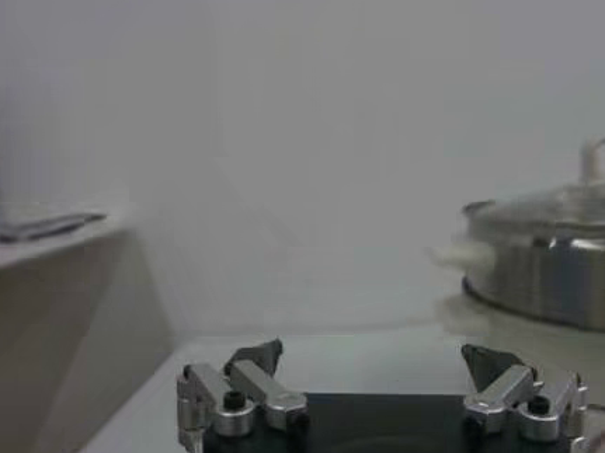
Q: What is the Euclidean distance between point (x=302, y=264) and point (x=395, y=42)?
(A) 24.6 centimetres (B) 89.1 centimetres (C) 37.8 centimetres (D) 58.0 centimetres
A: (C) 37.8 centimetres
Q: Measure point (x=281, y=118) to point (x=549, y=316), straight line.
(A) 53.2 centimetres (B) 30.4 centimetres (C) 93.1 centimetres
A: (A) 53.2 centimetres
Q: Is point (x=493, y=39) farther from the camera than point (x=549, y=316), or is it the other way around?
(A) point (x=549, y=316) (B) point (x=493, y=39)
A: (B) point (x=493, y=39)
